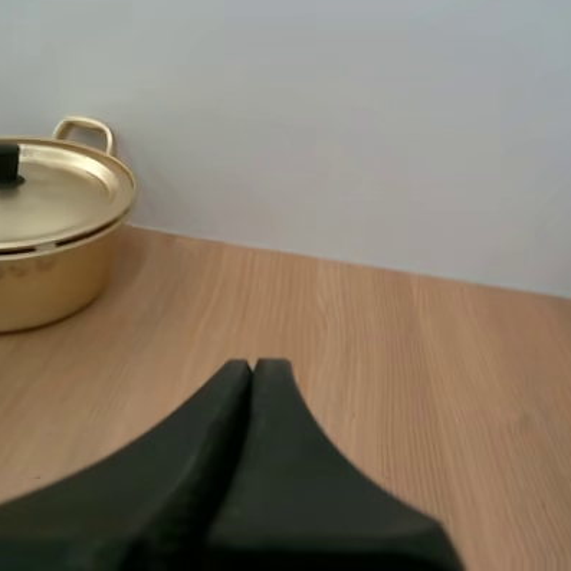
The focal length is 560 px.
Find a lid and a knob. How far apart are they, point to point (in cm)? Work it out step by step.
Lid: at (10, 193), depth: about 34.9 cm
Knob: at (2, 154), depth: about 34.7 cm
Difference in the image plane: about 2.5 cm
Depth difference = 34.9 - 34.7 = 0.2 cm
Total distance = sqrt(difference in the image plane^2 + depth difference^2) = sqrt(2.5^2 + 0.2^2) = 2.5 cm
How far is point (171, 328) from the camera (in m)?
0.38
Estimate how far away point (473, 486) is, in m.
0.31
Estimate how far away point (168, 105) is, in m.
0.44
